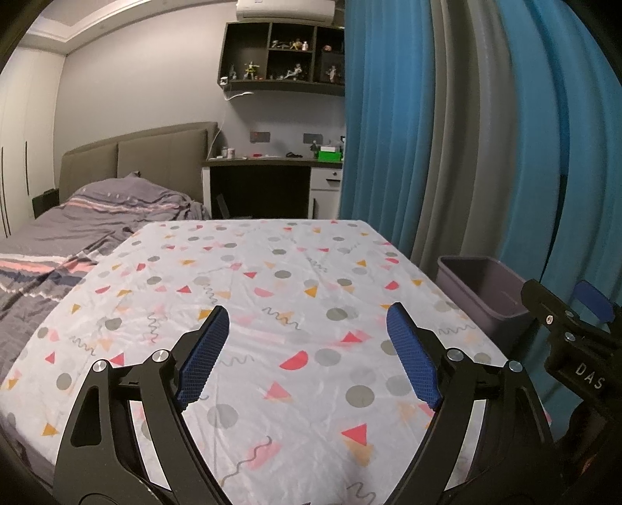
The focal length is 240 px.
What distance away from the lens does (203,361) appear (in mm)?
77

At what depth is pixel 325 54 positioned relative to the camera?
1.388 m

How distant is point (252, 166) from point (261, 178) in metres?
0.105

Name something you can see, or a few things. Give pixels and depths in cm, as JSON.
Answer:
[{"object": "grey-purple bin", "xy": [482, 291], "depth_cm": 49.7}, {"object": "dark desk", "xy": [271, 182], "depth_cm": 158.6}]

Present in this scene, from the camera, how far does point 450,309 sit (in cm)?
34.8

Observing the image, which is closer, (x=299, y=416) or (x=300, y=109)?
(x=299, y=416)

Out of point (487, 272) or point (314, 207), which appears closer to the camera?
point (487, 272)

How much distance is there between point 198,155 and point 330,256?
147.5 centimetres

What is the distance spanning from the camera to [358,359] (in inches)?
10.28

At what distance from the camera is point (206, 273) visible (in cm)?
42.3

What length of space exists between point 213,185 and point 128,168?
85.0 centimetres

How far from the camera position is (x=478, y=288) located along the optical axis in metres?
0.502

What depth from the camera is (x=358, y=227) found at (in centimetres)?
73.1

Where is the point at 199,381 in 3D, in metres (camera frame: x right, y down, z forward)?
(-0.040, 0.049, 0.071)

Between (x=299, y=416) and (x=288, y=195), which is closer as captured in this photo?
(x=299, y=416)

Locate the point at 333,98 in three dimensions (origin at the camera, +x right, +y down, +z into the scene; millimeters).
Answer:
(212, -1283, 1734)

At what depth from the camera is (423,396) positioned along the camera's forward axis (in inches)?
2.56

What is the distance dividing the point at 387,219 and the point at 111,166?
2072 millimetres
